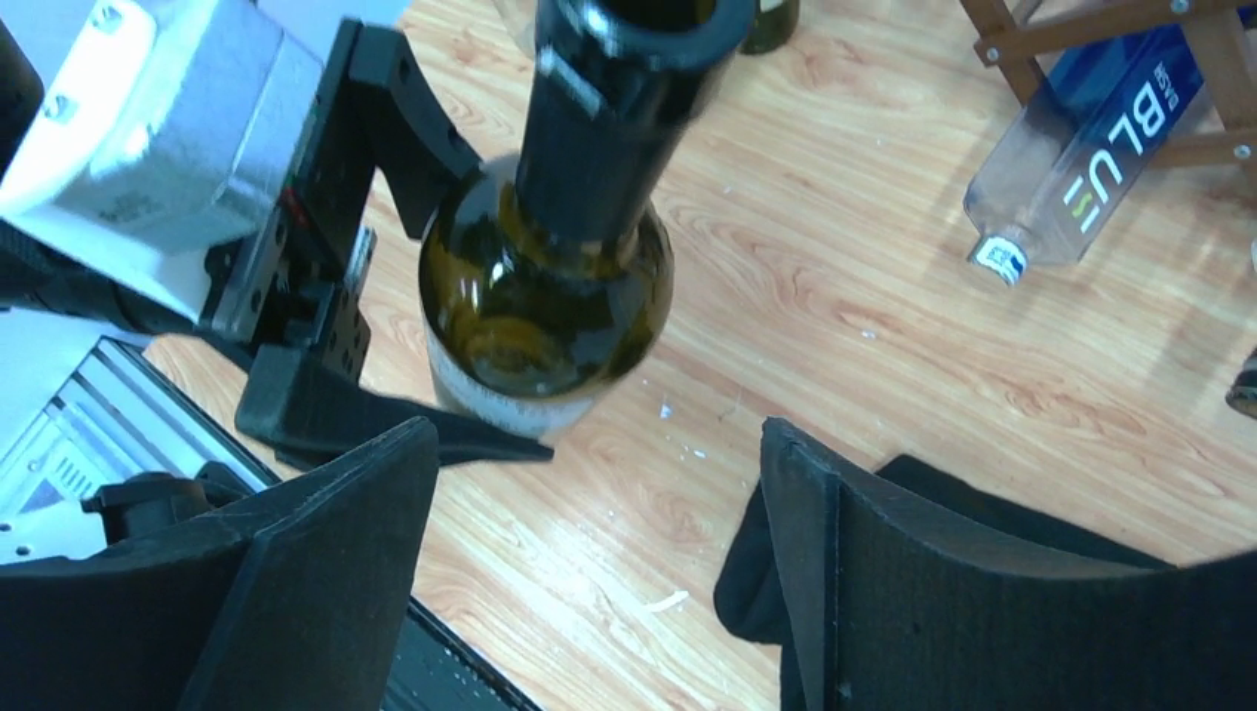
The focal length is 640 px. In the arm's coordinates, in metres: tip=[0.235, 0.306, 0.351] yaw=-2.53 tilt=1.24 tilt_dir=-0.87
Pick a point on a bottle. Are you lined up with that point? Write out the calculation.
Bottle: pixel (547, 251)
Where the gripper would land if lowered straight down: (723, 541)
Error right in the picture ≈ -0.006 m
Error up in the picture ≈ 0.037 m
Picture right, in the arm's axes = (cos(yaw), sin(yaw)) = (cos(-2.53), sin(-2.53)) = (-0.819, -0.574)
Picture up, in the arm's axes = (-sin(yaw), cos(yaw)) = (0.574, -0.819)
Move = error right × picture right + error up × picture up = -0.006 × (-0.819, -0.574) + 0.037 × (0.574, -0.819) = (0.026, -0.027) m
Goal = tip + move = (0.235, 0.306) + (0.026, -0.027) = (0.261, 0.279) m
Distance to move = √(0.026² + (-0.027)²) = 0.037 m
Lined up (within 0.02 m)? 0.037 ≥ 0.02, so no
